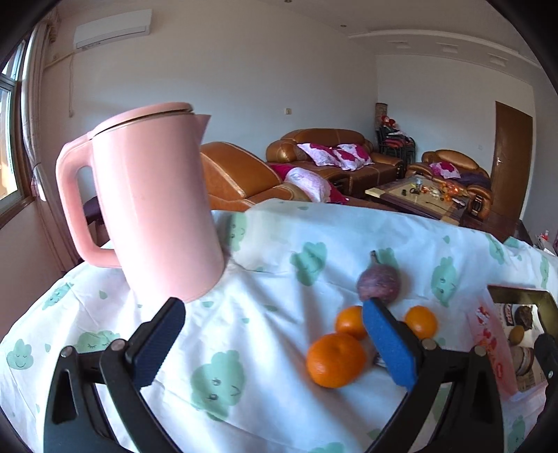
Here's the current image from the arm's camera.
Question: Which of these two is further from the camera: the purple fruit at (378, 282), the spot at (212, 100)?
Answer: The spot at (212, 100)

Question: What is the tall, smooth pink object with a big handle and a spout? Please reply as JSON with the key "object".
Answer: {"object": "pitcher"}

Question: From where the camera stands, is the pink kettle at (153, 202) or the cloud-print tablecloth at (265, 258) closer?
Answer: The pink kettle

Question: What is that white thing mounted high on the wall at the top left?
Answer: It is a wall-mounted air conditioner.

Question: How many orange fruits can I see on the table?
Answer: There are three orange fruits on the table.

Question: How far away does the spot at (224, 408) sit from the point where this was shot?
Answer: 12.2 centimetres

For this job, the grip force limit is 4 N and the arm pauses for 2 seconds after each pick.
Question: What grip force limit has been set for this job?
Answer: The grip force limit is 4 N.

